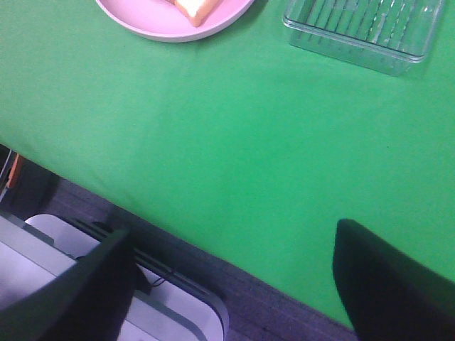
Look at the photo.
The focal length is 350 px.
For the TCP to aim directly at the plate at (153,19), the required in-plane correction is 0.075 m to the left and 0.074 m up.
